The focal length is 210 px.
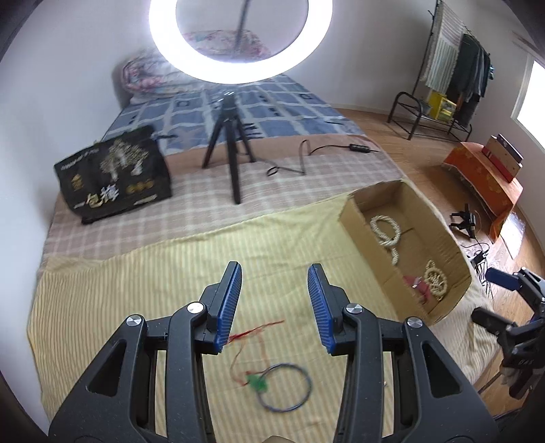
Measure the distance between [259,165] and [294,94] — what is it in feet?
2.24

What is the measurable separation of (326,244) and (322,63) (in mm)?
1652

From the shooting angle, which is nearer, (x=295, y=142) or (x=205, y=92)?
(x=295, y=142)

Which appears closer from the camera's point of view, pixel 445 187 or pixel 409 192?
pixel 409 192

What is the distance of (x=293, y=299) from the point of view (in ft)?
0.91

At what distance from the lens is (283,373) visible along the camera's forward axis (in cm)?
21.0

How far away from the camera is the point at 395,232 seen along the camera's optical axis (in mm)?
360

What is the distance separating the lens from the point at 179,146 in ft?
1.70

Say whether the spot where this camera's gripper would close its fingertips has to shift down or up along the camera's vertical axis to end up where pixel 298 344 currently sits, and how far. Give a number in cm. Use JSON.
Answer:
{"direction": "down", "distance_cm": 13.5}

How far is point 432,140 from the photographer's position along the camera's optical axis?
165.8 cm

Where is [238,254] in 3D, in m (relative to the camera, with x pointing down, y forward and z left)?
(0.061, 0.316, 0.053)

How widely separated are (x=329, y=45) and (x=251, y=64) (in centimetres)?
154.8

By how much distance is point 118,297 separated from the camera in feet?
0.78

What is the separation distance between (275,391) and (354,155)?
56.5cm

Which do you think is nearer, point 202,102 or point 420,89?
point 202,102

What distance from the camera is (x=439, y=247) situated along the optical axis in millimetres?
319

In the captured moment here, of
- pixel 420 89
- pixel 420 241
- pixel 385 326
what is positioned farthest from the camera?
pixel 420 89

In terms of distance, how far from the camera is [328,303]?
0.263ft

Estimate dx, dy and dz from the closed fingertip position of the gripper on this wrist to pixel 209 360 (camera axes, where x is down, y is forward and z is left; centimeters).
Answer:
(14.9, 8.1, 8.1)

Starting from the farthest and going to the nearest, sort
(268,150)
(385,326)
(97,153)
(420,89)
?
(420,89) > (268,150) > (97,153) > (385,326)

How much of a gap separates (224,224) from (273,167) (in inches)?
7.39

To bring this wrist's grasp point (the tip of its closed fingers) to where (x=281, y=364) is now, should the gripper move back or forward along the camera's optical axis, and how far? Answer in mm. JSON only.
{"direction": "forward", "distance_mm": 86}

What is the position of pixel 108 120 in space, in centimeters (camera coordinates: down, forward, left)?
(-42.1, 64.4, 73.0)

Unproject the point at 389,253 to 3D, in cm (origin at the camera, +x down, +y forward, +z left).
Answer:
(6.9, 33.5, -21.1)

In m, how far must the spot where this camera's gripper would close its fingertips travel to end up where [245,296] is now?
0.17

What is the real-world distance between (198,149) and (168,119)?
11.94 inches

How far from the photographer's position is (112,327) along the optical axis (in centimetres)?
20.5
